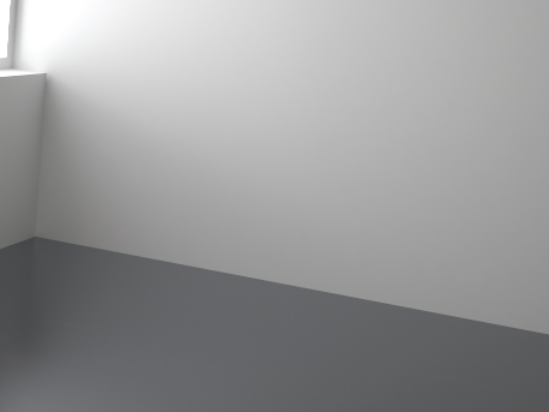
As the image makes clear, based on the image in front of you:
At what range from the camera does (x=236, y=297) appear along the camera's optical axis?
16.0 feet

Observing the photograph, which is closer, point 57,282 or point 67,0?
point 57,282

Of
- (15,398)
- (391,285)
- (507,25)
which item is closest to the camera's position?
(15,398)

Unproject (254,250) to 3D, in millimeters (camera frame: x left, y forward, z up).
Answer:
(101, 5206, -213)

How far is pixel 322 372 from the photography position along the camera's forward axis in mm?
4043

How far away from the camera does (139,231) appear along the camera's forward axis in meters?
5.39

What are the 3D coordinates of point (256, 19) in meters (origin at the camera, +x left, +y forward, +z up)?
(0.09, 5.01, 0.89)

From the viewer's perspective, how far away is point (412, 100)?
483cm

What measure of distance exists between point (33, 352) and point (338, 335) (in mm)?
1280

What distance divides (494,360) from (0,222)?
2.47m

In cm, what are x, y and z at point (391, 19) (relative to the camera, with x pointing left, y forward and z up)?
(-53, 480, 85)

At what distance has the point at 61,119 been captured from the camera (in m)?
5.43

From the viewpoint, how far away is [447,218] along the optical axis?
487 cm

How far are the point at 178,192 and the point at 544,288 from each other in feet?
5.93

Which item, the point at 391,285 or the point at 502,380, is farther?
the point at 391,285

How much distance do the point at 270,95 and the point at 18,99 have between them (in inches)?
49.9

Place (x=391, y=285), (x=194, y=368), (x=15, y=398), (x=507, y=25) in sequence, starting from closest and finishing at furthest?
(x=15, y=398) → (x=194, y=368) → (x=507, y=25) → (x=391, y=285)

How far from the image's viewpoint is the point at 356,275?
5057mm

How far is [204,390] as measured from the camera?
375cm

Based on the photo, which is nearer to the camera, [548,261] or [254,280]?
[548,261]

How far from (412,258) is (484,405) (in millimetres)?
1170

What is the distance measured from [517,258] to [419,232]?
1.47 feet

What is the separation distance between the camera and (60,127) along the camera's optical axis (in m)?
5.44
